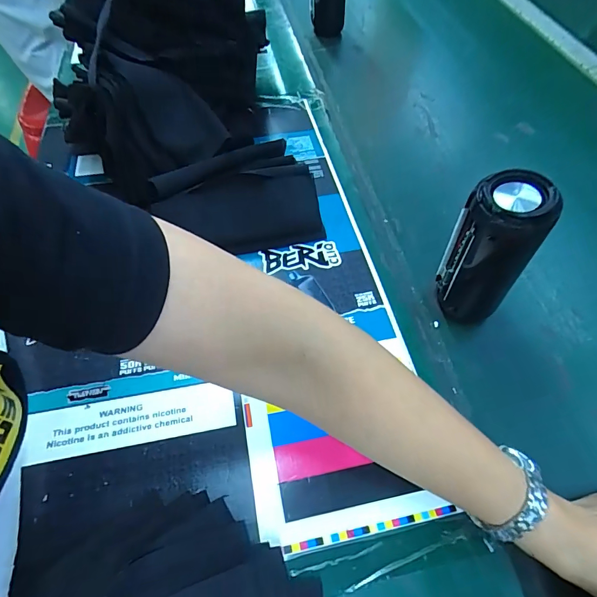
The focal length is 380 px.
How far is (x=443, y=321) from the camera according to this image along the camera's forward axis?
39.2 cm

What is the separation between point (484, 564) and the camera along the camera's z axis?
0.888ft

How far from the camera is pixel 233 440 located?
1.023 feet

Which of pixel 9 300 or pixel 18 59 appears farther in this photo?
pixel 18 59

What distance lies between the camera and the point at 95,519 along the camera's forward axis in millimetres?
272

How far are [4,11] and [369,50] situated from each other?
0.709 metres

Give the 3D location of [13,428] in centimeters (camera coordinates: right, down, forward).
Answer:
(-15.4, 7.0, 20.8)

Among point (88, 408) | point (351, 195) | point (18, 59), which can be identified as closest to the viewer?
point (88, 408)

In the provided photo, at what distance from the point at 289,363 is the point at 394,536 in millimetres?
161

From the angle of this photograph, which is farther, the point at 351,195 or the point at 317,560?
the point at 351,195

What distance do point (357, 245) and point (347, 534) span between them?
0.908ft

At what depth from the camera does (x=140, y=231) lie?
0.176m

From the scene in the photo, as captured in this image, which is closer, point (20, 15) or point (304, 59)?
point (304, 59)

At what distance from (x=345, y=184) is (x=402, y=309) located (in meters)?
0.175

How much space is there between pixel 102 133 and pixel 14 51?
2.153ft

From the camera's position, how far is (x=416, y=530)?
278 millimetres

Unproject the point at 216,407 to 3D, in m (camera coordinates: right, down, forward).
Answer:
(-0.069, 0.091, 0.323)

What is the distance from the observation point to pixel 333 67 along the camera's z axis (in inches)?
25.44

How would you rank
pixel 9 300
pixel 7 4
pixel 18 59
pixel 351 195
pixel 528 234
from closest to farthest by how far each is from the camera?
pixel 9 300, pixel 528 234, pixel 351 195, pixel 7 4, pixel 18 59

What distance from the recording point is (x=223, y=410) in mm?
321

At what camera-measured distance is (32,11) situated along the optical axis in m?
0.736

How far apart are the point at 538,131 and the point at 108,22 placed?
0.572 metres

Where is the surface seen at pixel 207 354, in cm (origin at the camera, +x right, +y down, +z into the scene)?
(-4.7, 2.9, 19.9)
